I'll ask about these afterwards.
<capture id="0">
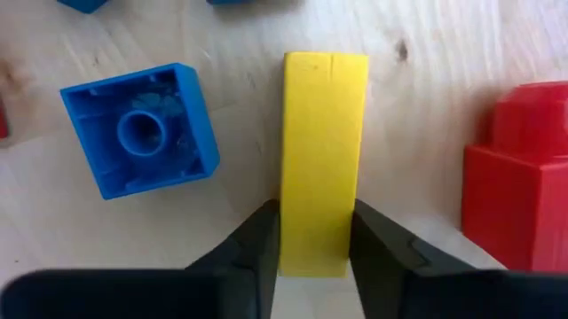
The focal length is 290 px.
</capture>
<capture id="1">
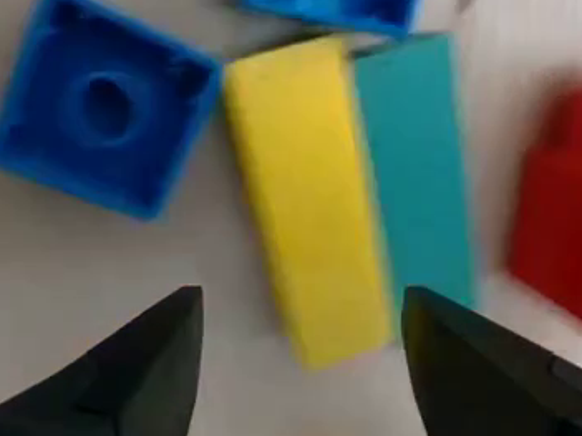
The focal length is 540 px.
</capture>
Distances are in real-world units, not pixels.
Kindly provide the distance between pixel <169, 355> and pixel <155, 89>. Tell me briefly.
The straight-line distance between pixel <169, 355> and pixel <155, 89> is 46 mm.
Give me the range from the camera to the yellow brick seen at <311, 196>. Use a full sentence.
The depth of the yellow brick seen at <311, 196> is 114 mm.
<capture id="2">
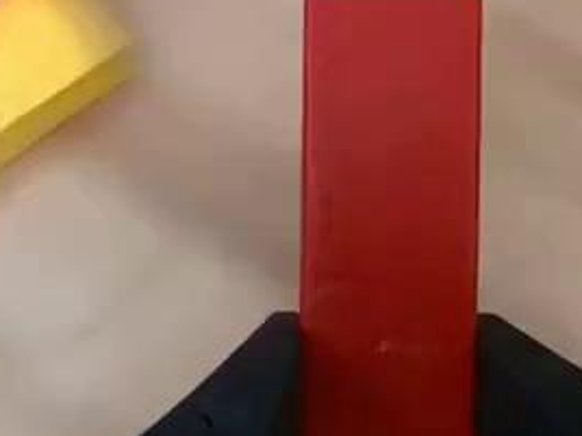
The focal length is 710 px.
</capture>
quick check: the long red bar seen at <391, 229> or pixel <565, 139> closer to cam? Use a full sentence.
Between pixel <565, 139> and the long red bar seen at <391, 229>, the nearer to the camera turns out to be the long red bar seen at <391, 229>.
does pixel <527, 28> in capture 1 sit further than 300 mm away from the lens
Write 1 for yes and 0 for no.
0
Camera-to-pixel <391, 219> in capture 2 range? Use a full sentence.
Relative to the camera, pixel <391, 219> in capture 2 sits at a depth of 90 mm.
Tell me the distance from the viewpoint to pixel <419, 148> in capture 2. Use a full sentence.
The camera sees pixel <419, 148> in capture 2 at a depth of 91 mm.
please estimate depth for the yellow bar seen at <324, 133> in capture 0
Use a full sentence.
The range from the camera to the yellow bar seen at <324, 133> in capture 0 is 87 mm.
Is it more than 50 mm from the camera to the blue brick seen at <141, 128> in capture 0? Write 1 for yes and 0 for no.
1
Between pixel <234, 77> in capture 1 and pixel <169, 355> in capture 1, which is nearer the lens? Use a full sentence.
Comparing pixel <169, 355> in capture 1 and pixel <234, 77> in capture 1, the smaller distance from the camera belongs to pixel <169, 355> in capture 1.
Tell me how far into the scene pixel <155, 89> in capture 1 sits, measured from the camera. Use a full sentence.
The camera is separated from pixel <155, 89> in capture 1 by 94 mm.
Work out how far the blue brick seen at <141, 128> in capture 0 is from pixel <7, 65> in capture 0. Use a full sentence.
Between the blue brick seen at <141, 128> in capture 0 and pixel <7, 65> in capture 0, the distance is 50 mm.
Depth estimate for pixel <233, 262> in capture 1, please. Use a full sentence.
The picture puts pixel <233, 262> in capture 1 at a depth of 130 mm.
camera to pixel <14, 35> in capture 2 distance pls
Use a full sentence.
From where the picture was taken, pixel <14, 35> in capture 2 is about 144 mm away.
